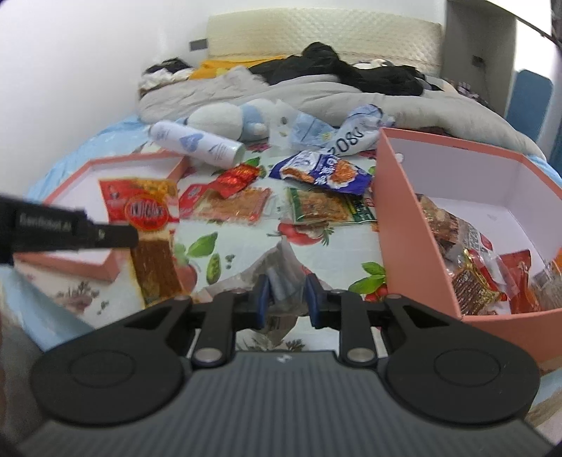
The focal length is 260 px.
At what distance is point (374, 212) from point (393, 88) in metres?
0.597

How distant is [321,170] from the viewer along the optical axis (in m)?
0.452

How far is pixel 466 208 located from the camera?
0.386m

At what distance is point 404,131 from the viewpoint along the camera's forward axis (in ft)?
1.192

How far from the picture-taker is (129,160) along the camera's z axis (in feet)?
1.791

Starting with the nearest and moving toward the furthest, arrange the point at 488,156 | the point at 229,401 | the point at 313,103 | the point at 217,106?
the point at 229,401, the point at 488,156, the point at 217,106, the point at 313,103

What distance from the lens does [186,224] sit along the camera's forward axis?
1.237ft

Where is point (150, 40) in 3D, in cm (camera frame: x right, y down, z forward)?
(-110.5, -145.0, 155.1)

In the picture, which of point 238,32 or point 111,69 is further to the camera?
point 238,32

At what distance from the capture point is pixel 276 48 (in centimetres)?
163.9

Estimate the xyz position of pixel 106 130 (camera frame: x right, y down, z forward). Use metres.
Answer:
(-0.747, -0.364, 0.856)

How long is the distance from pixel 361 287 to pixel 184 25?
2.391m

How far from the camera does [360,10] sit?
139.1 centimetres

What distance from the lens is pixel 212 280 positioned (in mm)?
290

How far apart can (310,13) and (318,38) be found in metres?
0.221

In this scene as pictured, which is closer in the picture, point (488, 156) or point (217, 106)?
point (488, 156)

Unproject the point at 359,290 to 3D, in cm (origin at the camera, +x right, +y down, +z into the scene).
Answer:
(8.1, 8.1, 27.2)

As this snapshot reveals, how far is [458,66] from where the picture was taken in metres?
1.456

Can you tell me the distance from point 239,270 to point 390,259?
175 millimetres

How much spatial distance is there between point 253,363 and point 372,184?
0.416 m

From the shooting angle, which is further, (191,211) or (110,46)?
(110,46)

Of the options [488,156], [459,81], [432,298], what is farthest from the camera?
[459,81]

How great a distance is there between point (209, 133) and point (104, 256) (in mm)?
321
